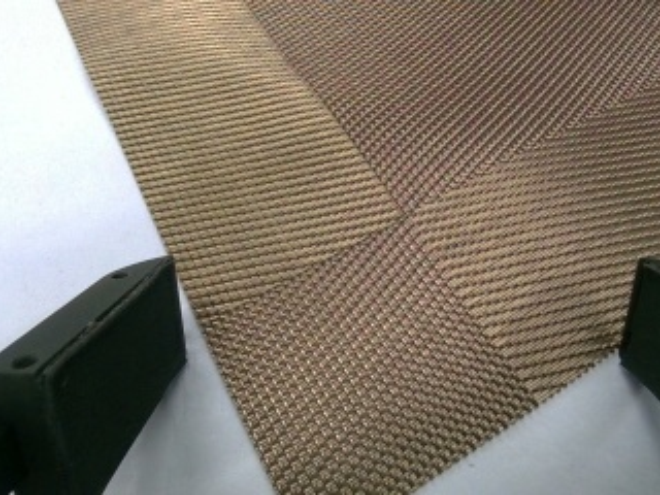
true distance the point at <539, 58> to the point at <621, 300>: 7.6 cm
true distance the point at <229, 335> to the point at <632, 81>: 13.0 cm
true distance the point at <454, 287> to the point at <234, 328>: 4.9 cm
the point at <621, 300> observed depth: 9.4 cm
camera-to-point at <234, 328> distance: 9.8 cm
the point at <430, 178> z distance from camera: 11.1 cm
